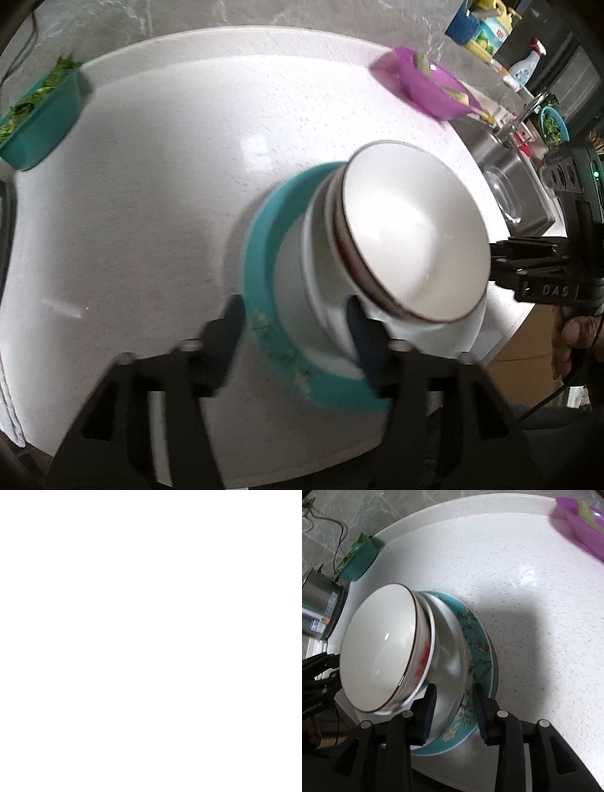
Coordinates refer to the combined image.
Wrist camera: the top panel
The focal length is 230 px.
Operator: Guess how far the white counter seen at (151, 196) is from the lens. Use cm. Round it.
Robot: About 16 cm from the camera.
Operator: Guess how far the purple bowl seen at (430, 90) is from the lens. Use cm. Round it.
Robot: About 30 cm from the camera.
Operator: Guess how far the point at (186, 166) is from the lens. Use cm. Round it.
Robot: About 18 cm from the camera.
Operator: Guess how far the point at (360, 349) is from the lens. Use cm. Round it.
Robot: About 9 cm from the camera.
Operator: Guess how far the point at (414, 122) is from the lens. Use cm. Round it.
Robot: About 31 cm from the camera.
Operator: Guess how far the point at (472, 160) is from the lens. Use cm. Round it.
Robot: About 32 cm from the camera.
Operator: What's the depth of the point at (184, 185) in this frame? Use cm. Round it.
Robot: About 17 cm.
